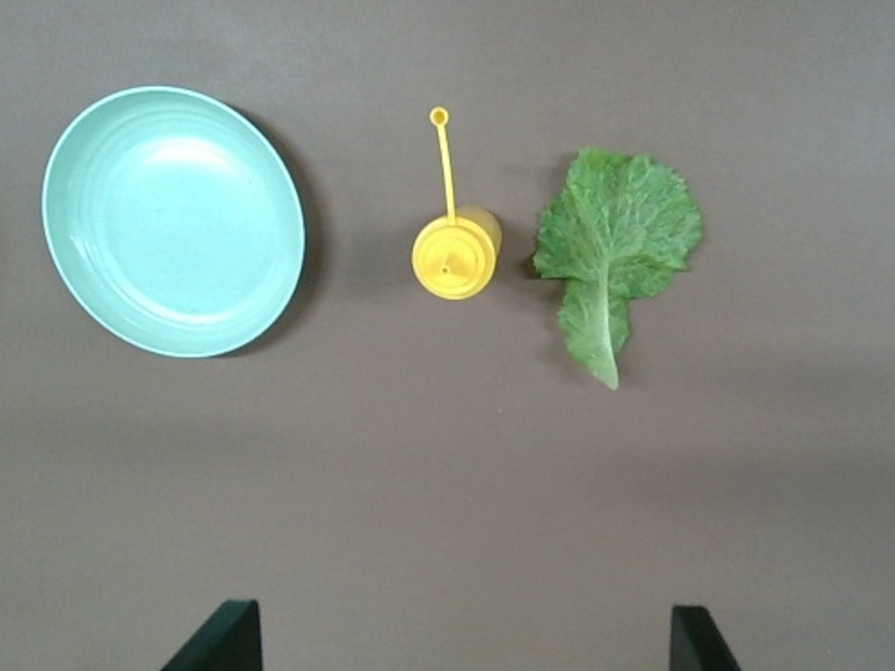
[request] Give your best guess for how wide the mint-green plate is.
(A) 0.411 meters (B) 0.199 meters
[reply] B
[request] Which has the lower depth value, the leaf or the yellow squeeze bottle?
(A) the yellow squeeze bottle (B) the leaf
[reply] A
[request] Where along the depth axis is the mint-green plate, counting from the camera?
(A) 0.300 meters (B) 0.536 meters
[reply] B
